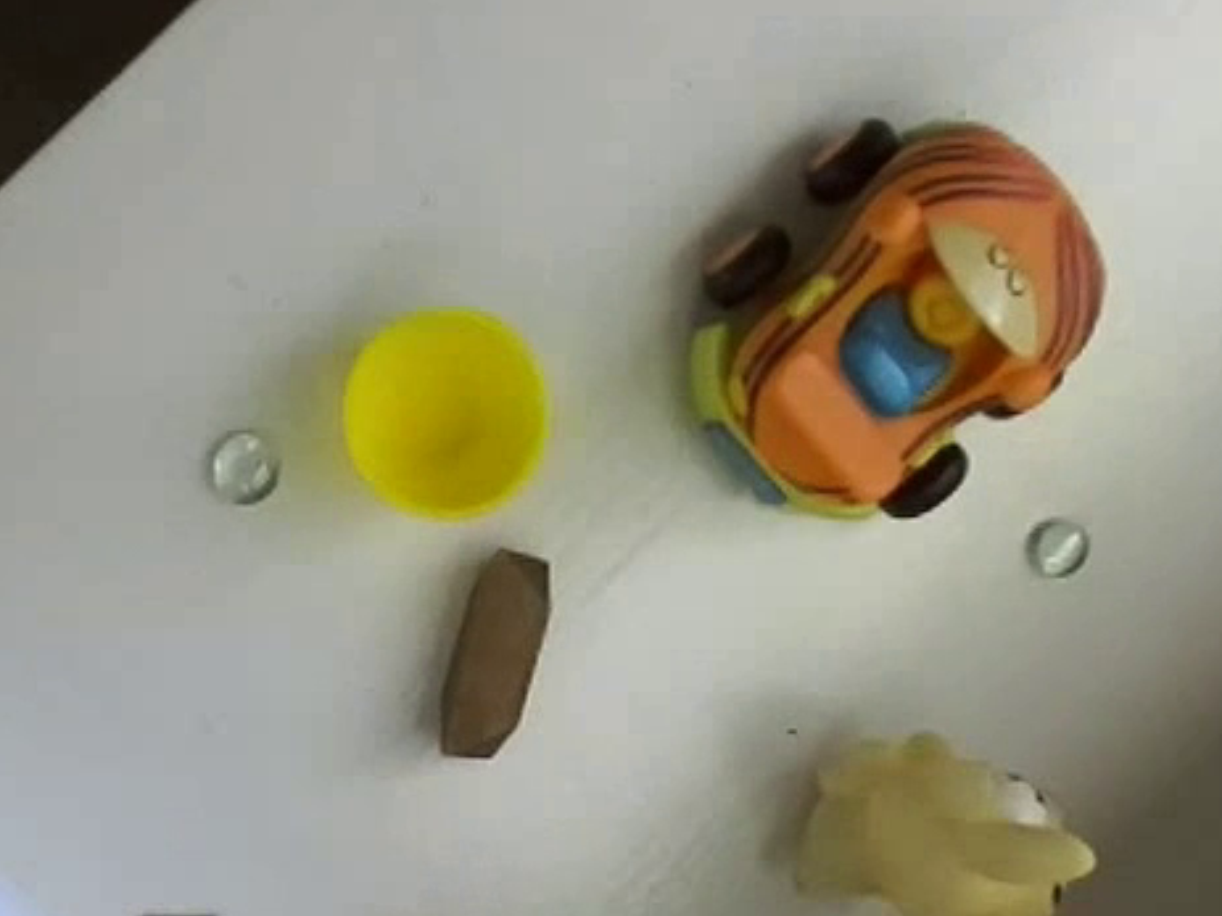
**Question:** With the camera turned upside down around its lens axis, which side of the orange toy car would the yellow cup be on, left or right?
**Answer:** Right.

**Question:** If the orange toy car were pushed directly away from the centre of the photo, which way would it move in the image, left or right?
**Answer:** Right.

